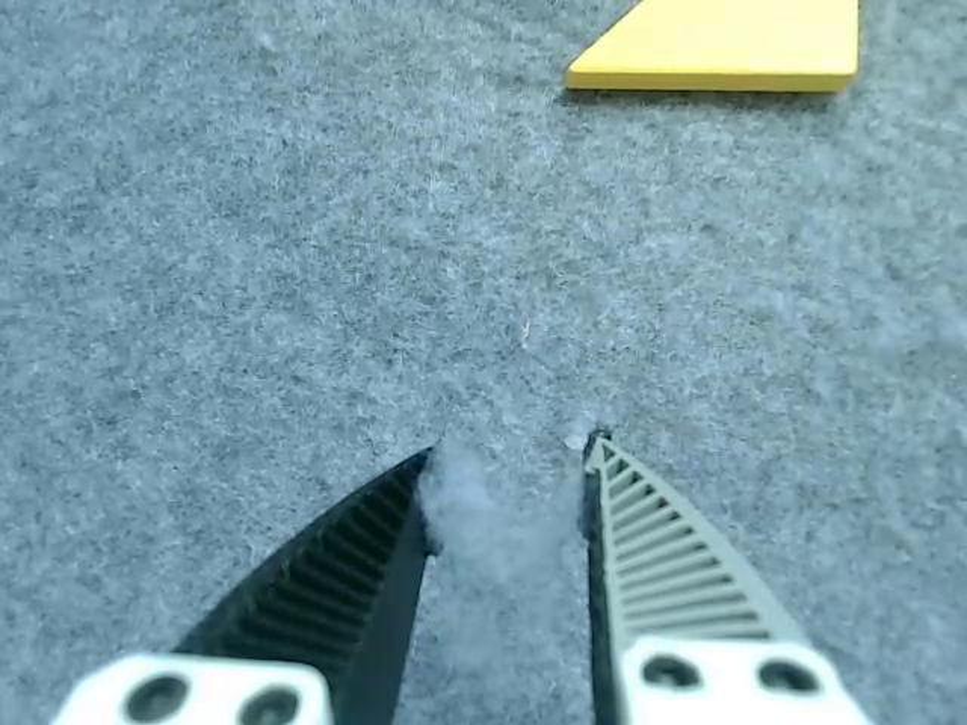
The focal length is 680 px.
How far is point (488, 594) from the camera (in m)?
0.164
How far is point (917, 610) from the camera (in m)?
0.155
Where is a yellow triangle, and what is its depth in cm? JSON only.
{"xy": [726, 46], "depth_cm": 16.4}
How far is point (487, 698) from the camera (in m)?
0.162
